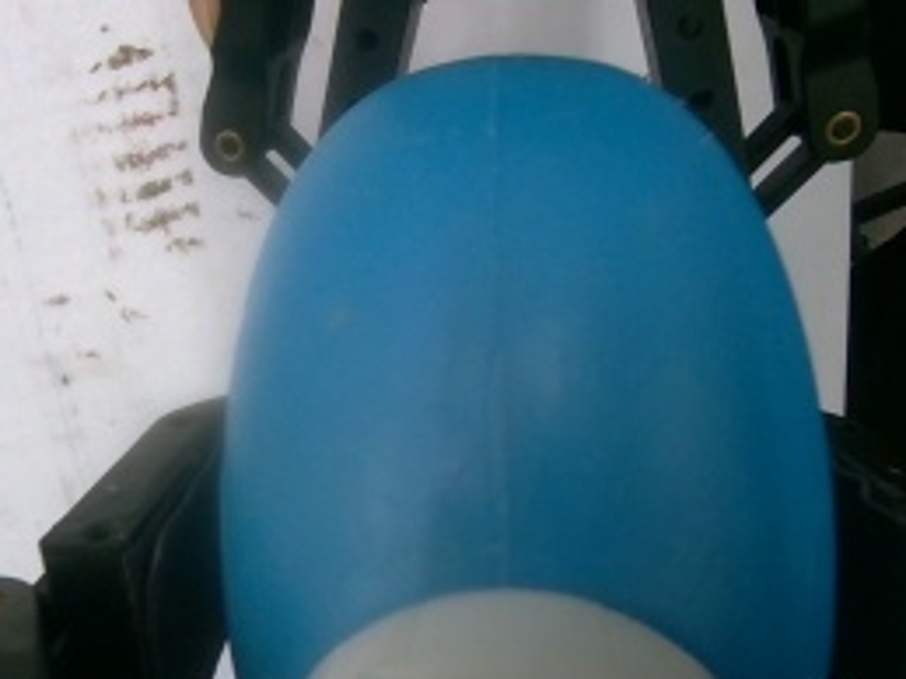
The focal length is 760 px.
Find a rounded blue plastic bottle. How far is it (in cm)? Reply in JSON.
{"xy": [522, 421], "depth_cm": 6.6}
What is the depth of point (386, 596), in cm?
6.6
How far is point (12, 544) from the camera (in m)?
0.333
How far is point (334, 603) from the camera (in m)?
0.067
